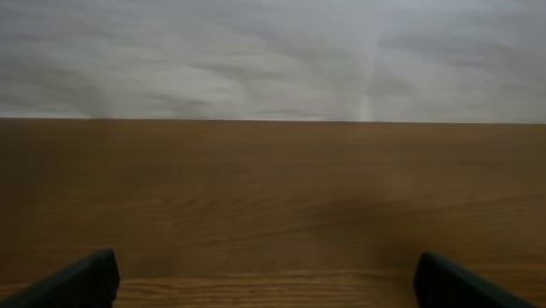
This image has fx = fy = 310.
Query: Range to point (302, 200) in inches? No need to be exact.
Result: 16
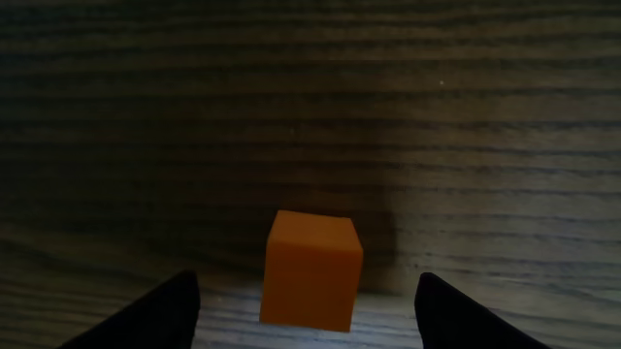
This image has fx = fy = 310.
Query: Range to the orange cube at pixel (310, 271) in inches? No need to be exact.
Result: 3
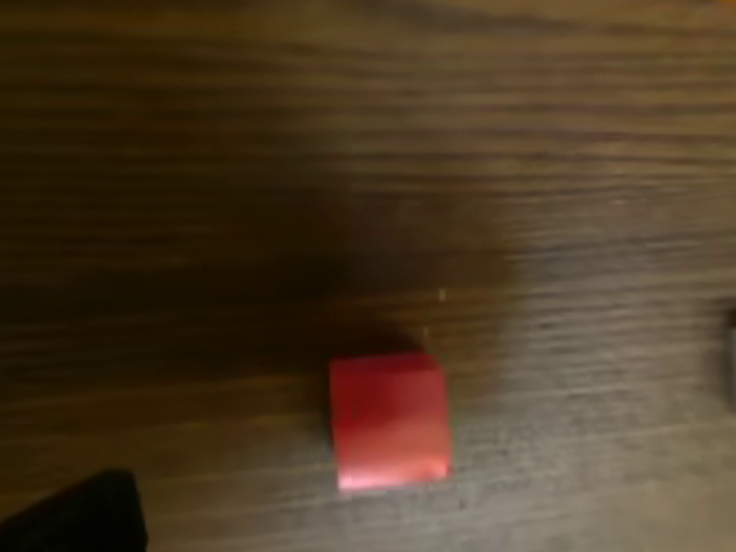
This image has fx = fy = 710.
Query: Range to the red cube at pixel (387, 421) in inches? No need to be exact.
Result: 7
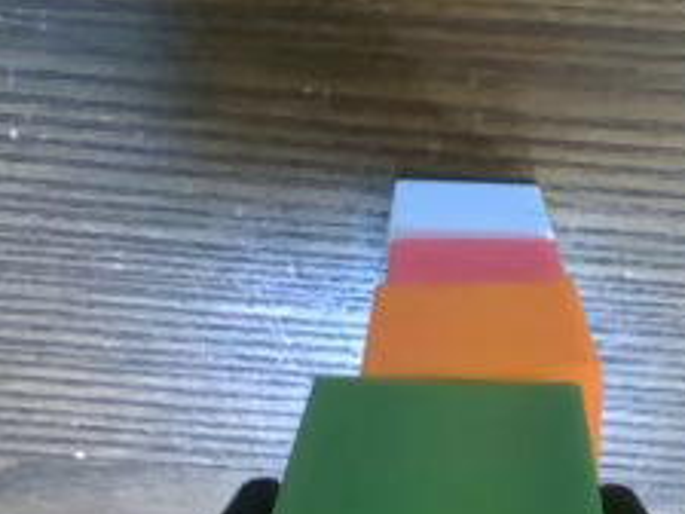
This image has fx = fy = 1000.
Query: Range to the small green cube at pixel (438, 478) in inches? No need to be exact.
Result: 3
